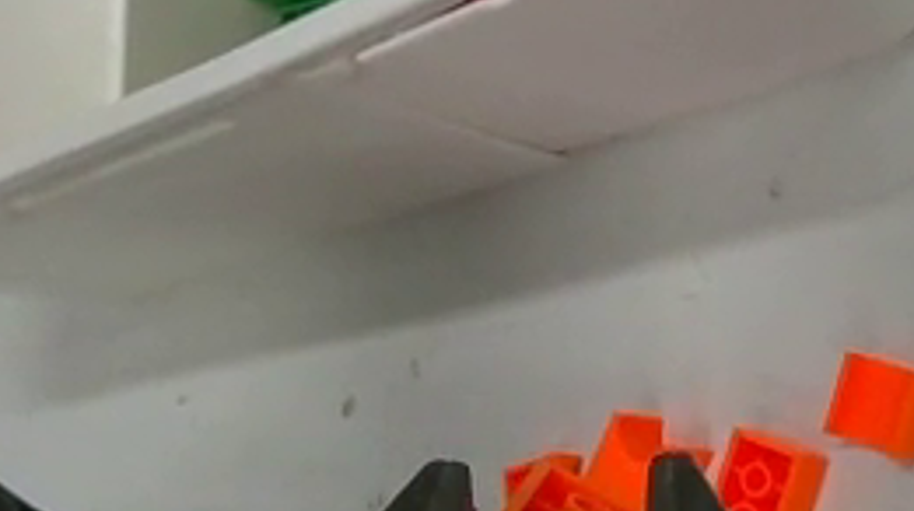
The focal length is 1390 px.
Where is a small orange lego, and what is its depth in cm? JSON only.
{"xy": [880, 404], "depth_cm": 24.8}
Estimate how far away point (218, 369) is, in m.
0.379
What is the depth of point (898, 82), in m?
0.262
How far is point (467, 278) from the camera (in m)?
0.325
